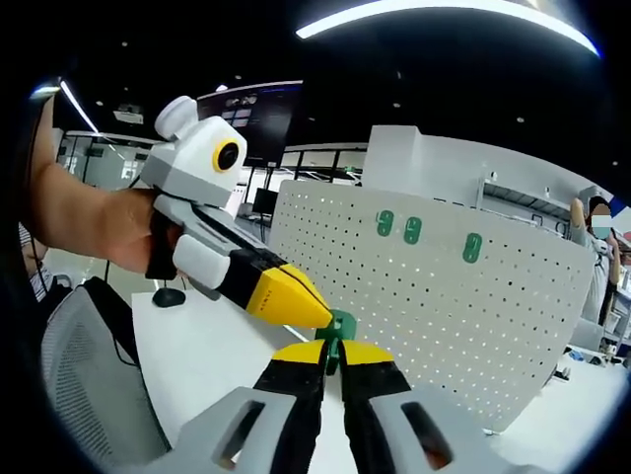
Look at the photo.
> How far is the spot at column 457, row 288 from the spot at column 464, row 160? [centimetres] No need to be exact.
Around 281 centimetres.
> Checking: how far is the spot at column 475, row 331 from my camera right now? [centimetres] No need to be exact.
Around 24 centimetres.
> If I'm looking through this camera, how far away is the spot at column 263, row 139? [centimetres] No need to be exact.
Around 63 centimetres.
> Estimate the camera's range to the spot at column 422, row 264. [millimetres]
Around 310 millimetres.
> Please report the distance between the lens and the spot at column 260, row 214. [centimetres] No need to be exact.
Around 284 centimetres.
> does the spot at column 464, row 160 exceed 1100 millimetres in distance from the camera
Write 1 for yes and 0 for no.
1
